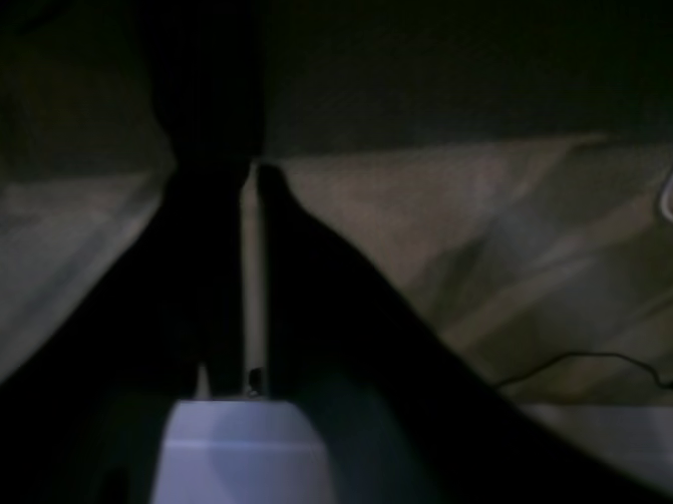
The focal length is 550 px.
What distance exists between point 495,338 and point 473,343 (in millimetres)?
37

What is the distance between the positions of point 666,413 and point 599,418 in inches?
4.67

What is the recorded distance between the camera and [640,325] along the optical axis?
985 millimetres

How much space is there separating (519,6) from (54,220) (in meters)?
0.647

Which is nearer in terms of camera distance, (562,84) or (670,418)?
(562,84)

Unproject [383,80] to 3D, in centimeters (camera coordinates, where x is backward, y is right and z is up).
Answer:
(-63.3, 4.9, 19.3)

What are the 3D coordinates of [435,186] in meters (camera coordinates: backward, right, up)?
(-0.751, 0.125, 0.086)

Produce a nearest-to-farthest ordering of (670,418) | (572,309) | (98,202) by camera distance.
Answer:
1. (98,202)
2. (572,309)
3. (670,418)

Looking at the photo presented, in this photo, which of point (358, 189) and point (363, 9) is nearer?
point (363, 9)

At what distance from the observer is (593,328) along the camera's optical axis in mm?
987

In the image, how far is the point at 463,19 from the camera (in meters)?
0.592

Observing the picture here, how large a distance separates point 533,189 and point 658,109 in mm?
156

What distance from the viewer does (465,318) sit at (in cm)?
95.9

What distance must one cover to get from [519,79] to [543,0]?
87 millimetres

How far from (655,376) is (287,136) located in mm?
845

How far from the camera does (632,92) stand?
0.668 m

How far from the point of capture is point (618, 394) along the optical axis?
45.37 inches

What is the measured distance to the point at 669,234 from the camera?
0.831m

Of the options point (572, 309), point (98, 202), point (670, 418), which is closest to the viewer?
point (98, 202)

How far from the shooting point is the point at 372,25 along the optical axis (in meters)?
0.586

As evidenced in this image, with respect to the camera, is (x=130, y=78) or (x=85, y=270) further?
(x=85, y=270)

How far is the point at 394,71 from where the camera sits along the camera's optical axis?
0.627m

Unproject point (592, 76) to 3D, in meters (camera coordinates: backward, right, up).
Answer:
(-0.650, 0.273, 0.192)
